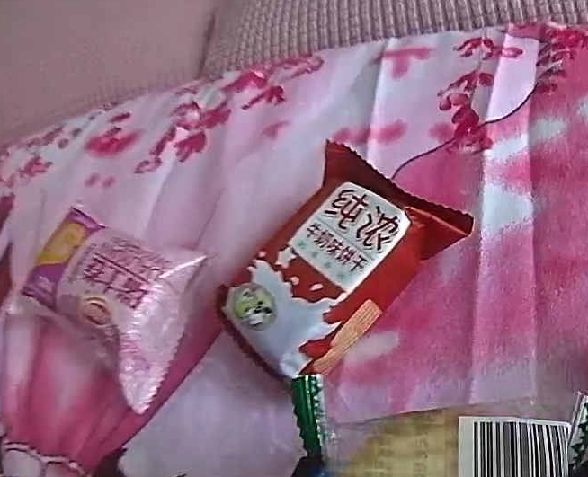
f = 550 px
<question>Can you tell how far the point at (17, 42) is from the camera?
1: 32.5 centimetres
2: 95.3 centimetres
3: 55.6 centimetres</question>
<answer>3: 55.6 centimetres</answer>
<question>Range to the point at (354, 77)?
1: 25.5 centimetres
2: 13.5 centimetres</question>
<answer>1: 25.5 centimetres</answer>
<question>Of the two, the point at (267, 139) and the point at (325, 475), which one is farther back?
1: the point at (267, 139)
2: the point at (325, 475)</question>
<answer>1: the point at (267, 139)</answer>
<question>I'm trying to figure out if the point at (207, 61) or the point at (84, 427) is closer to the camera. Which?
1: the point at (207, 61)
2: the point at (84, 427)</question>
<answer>2: the point at (84, 427)</answer>
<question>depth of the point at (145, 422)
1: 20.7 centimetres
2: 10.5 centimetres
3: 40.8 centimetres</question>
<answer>1: 20.7 centimetres</answer>
